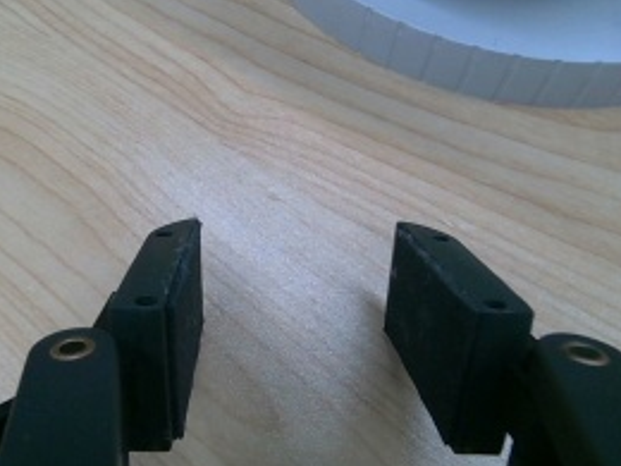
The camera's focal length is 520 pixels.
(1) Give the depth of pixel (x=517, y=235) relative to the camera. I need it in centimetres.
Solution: The depth is 12.6cm.
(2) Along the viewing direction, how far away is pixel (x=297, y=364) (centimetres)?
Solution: About 10.5cm.
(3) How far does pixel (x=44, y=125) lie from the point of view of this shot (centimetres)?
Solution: The camera is 13.2cm from pixel (x=44, y=125).
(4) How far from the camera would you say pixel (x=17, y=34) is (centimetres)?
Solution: Close to 14.9cm.
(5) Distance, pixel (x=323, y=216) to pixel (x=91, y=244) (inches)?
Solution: They're about 2.1in apart.
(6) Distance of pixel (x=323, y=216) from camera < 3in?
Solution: No.
